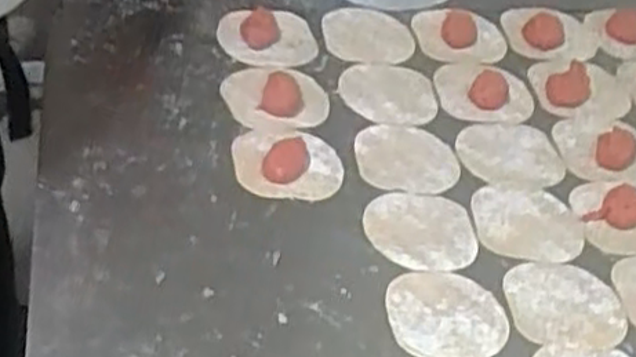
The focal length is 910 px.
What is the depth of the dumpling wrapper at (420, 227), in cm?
69.8
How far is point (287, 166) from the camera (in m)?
0.722
